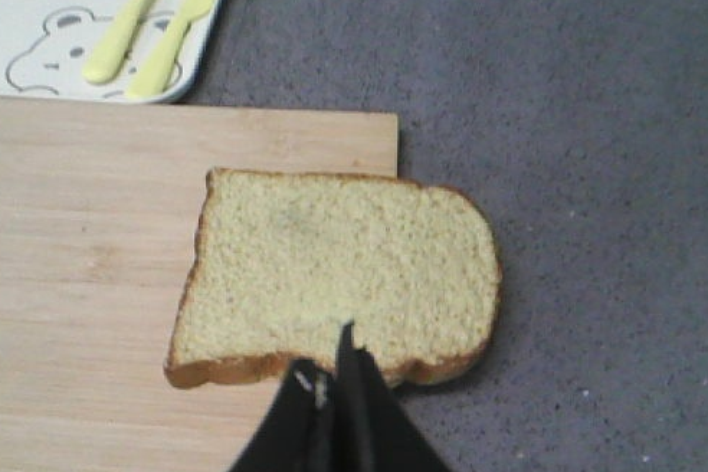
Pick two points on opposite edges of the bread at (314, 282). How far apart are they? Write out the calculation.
Physical span ≈ 13.8 cm
Endpoints: (188, 277), (499, 291)
Span in pixels = √((499 − 188)² + (291 − 277)²) = 311 px
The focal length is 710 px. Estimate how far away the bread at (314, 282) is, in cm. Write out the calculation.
Distance = focal length × physical span / span in pixels = 710 × 13.8 / 311 = 31.5 cm
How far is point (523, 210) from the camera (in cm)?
38.1
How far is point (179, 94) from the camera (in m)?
0.434
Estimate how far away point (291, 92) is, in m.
0.449
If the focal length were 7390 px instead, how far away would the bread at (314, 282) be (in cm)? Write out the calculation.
Distance = focal length × physical span / span in pixels = 7390 × 13.8 / 311 = 327.9 cm
